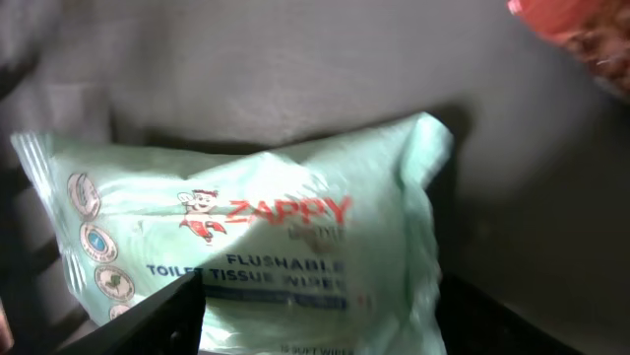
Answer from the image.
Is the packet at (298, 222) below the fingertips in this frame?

No.

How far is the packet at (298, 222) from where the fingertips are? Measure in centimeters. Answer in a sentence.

Distance from the claw tips to the packet at (298, 222) is estimated at 2.9 cm.

